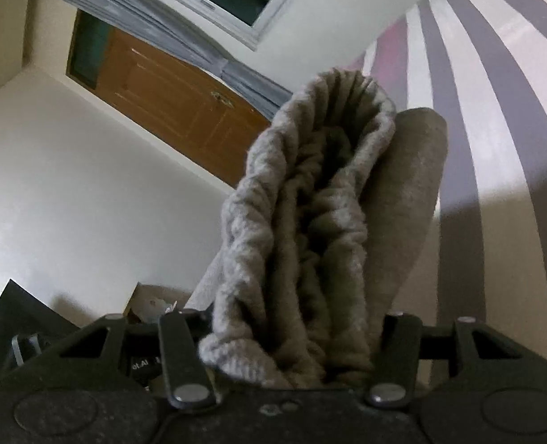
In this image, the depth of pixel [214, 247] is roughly 2.75 m.
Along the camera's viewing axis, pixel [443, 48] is 0.52 m out.
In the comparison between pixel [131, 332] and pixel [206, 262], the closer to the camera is pixel [131, 332].
